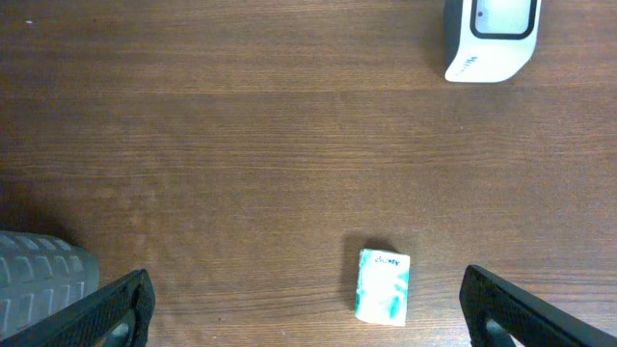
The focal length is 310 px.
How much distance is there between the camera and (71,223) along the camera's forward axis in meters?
0.374

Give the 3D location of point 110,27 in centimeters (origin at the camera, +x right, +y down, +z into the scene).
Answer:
(-27.2, -20.0, 42.2)

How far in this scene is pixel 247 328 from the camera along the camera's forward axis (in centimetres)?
35.7

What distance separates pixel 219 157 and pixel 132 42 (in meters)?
0.202

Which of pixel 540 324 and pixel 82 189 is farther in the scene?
pixel 82 189

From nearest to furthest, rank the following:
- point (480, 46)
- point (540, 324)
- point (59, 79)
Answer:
point (540, 324), point (480, 46), point (59, 79)

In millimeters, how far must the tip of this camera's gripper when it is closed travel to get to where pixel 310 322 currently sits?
298

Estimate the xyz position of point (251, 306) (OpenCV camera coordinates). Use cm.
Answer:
(-6.8, 15.3, 36.2)

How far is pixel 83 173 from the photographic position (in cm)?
38.6

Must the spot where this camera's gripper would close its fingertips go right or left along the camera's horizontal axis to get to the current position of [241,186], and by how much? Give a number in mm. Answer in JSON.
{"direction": "left", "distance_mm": 83}

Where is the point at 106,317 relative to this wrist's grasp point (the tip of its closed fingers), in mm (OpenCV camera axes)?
(-47, 0, -22)

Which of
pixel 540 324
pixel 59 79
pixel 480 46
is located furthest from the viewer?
pixel 59 79

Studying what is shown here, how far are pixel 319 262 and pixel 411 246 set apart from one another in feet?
0.369

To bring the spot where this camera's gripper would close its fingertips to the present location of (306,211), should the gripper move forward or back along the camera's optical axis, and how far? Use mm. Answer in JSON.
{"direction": "forward", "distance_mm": 288}

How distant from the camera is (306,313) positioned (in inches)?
14.22

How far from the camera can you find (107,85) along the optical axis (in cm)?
40.7

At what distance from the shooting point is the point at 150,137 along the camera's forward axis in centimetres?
39.6

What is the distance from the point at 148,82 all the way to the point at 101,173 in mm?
131

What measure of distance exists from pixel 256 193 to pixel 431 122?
0.242m

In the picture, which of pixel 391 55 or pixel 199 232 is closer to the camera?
pixel 199 232

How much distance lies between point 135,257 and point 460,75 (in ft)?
1.514

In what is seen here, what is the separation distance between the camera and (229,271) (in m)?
0.369

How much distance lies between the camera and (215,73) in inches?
16.25

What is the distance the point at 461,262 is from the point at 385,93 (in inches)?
9.15

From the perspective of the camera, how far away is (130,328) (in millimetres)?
84

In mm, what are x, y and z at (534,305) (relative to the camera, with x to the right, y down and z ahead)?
(50, 29, 68)

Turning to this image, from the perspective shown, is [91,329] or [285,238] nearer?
[91,329]
